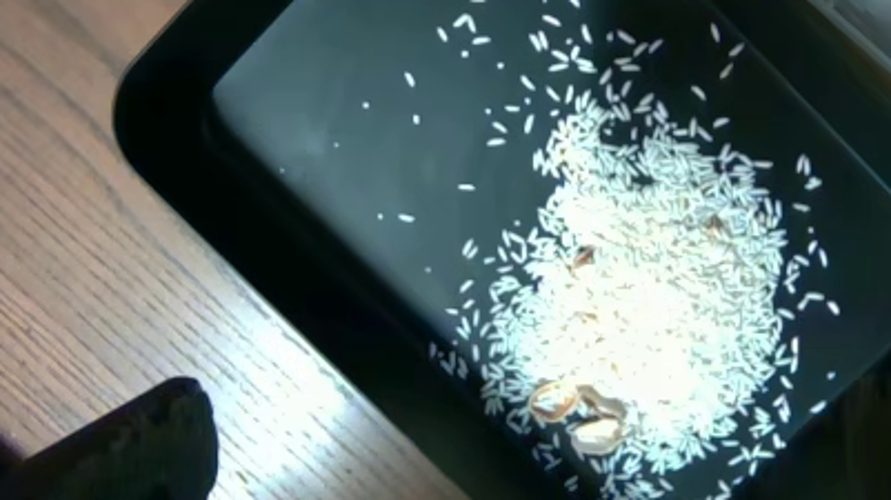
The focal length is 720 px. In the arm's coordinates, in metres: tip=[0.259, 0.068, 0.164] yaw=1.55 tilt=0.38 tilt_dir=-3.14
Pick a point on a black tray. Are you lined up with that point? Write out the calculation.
Black tray: at (212, 127)
Spot straight below the gripper: (527, 214)
Error right in the picture: about -0.119 m
Error up in the picture: about 0.032 m
Picture right, in the arm's axes = (cos(yaw), sin(yaw)) = (cos(1.55), sin(1.55)) = (0.021, 1.000)
Picture up, in the arm's axes = (-sin(yaw), cos(yaw)) = (-1.000, 0.021)
Move = error right * picture right + error up * picture up = -0.119 * (0.021, 1.000) + 0.032 * (-1.000, 0.021) = (-0.034, -0.118) m
Goal = tip + move = (0.259, 0.068) + (-0.034, -0.118) = (0.225, -0.050) m
Distance to move = sqrt((-0.034)^2 + (-0.118)^2) = 0.123 m
Lined up (within 0.02 m)? 0.123 >= 0.02, so no
